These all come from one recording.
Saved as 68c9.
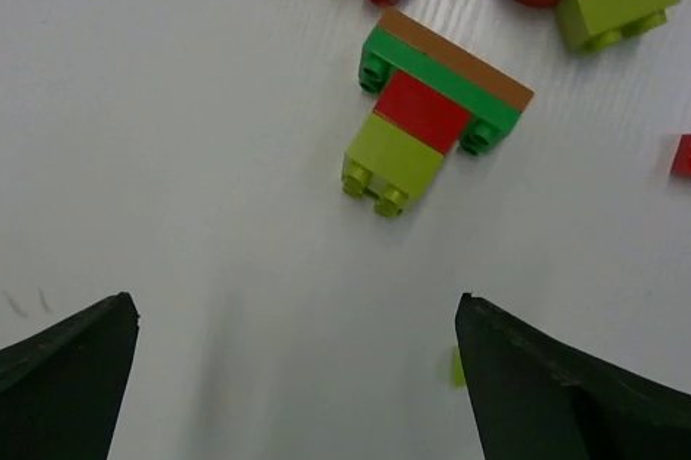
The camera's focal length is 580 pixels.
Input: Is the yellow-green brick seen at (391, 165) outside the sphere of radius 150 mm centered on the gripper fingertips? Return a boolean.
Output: false
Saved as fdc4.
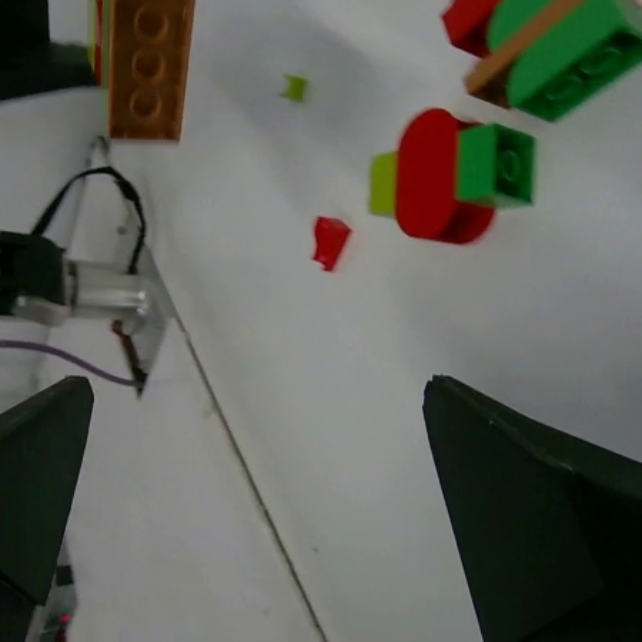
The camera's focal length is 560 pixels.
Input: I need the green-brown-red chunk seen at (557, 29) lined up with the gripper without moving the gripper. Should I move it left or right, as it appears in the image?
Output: left
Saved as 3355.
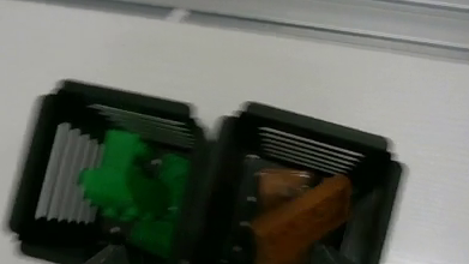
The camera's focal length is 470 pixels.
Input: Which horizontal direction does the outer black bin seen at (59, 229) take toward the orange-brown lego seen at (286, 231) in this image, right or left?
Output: right
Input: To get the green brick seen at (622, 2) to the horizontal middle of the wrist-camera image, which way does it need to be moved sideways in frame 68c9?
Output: left
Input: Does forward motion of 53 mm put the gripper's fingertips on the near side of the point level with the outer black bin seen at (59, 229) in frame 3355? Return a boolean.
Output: true
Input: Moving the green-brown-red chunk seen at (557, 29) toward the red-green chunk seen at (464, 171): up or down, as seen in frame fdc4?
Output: down
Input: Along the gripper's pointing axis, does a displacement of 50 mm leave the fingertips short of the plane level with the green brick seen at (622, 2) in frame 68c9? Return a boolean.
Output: true
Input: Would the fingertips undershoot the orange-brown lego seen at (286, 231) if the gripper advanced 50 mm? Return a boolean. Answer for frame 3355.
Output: true
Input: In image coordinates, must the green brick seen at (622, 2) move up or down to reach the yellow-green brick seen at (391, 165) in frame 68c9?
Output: down
